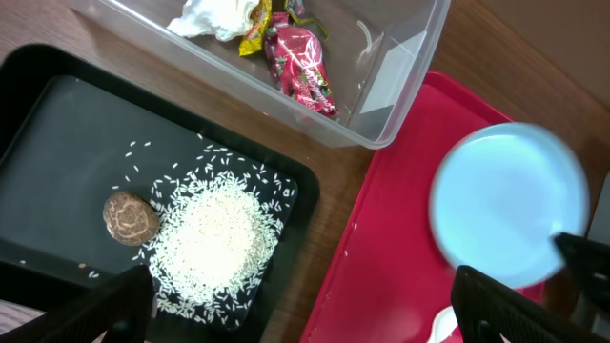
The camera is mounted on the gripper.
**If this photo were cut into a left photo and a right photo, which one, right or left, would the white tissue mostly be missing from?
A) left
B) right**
B

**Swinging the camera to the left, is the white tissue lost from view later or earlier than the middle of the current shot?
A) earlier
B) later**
B

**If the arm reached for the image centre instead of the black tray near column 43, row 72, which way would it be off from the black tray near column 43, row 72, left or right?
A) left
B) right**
B

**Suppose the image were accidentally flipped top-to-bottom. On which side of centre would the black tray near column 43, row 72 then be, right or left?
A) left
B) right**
A

